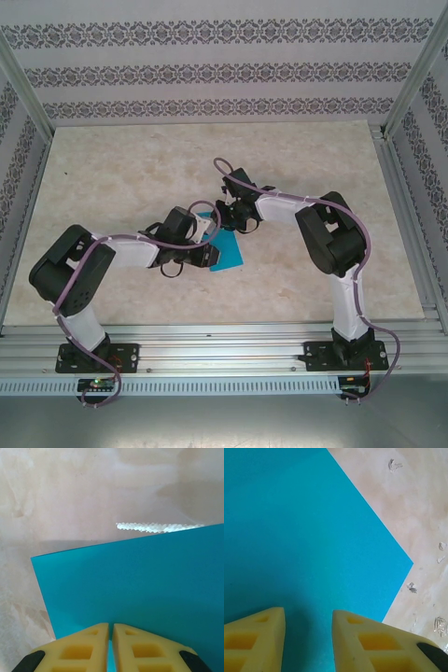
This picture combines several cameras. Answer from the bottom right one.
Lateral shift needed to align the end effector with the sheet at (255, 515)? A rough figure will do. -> left 2 centimeters
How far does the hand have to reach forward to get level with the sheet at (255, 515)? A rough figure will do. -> 2 centimeters
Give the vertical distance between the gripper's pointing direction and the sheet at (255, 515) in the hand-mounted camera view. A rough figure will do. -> up 4 centimeters
